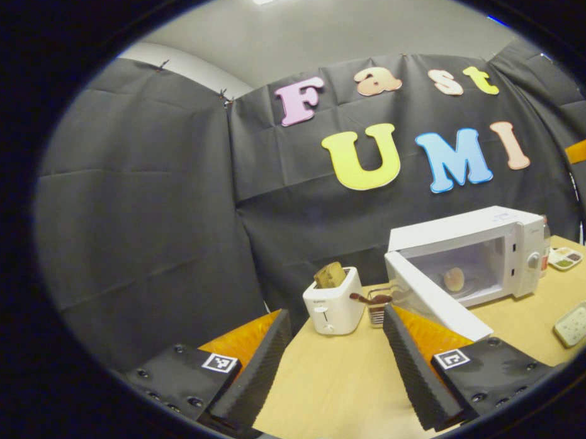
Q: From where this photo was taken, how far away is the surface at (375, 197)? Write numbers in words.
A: eighty-five centimetres
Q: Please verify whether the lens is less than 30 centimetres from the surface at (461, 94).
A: nope
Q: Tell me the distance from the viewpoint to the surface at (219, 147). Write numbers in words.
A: ninety-eight centimetres
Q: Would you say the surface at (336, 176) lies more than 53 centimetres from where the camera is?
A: yep
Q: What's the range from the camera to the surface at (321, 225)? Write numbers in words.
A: ninety-one centimetres
